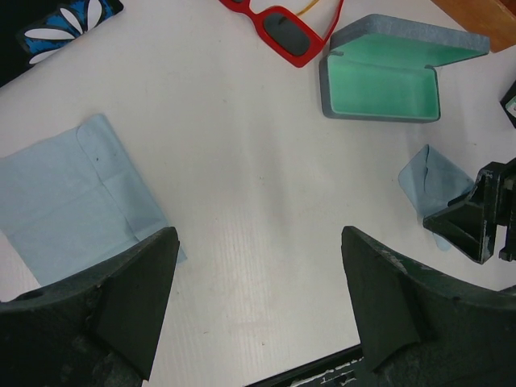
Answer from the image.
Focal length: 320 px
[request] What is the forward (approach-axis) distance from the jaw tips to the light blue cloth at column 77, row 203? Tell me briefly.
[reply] Something like 0.071 meters.
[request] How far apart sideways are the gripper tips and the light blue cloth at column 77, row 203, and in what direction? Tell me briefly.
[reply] Maybe 0.142 meters left.
